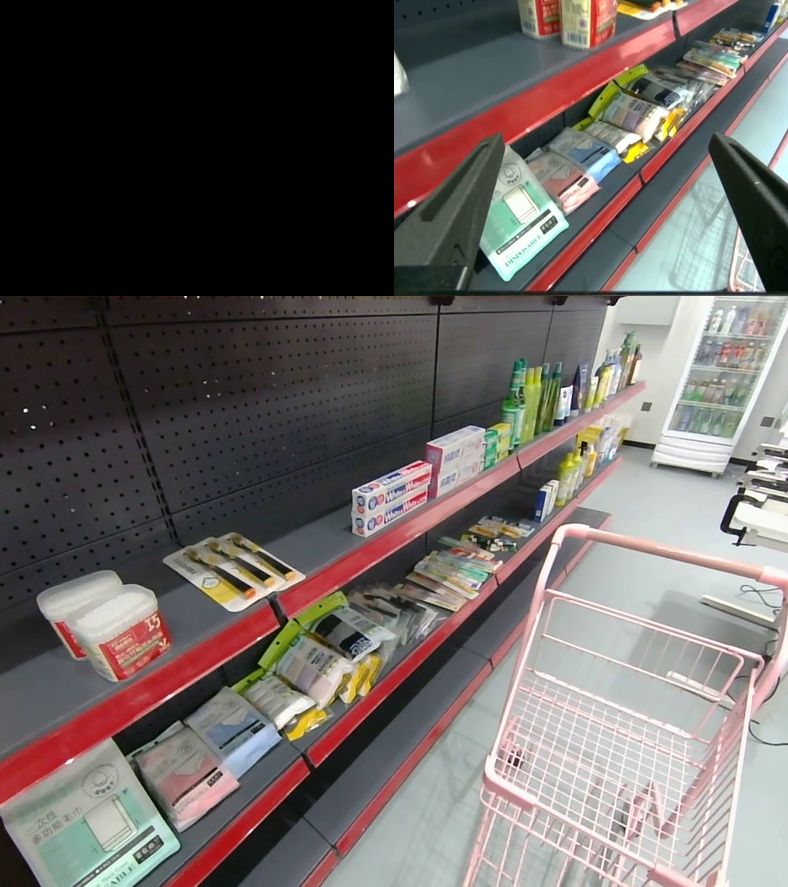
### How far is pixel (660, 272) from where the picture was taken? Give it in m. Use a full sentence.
The scene depth at pixel (660, 272) is 1.053 m.

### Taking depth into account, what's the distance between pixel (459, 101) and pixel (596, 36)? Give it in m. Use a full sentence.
The actual distance between pixel (459, 101) and pixel (596, 36) is close to 0.181 m.

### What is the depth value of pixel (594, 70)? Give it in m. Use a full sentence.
Looking through the camera, pixel (594, 70) is about 0.344 m away.

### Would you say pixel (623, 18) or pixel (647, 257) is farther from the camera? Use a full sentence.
Depth comparison of pixel (623, 18) and pixel (647, 257): the farther is pixel (647, 257).

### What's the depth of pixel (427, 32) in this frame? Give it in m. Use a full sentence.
The camera sees pixel (427, 32) at a depth of 0.422 m.

